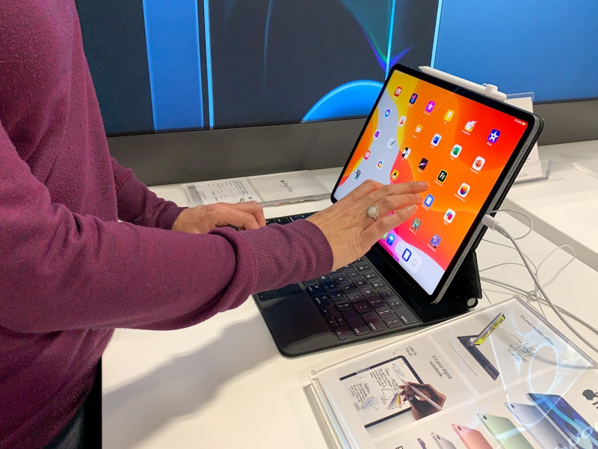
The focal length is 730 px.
Actual length of the product information card at pixel x=259, y=189, please. Measure in mm.
approx. 211 mm
Is the ribbed sleeve cuff nearer to the camera than the ipad folio stand, or the other way round?
the ribbed sleeve cuff
How far off is the ipad at pixel x=441, y=159 from whoever took this picture? Measure in mm.
approx. 799 mm
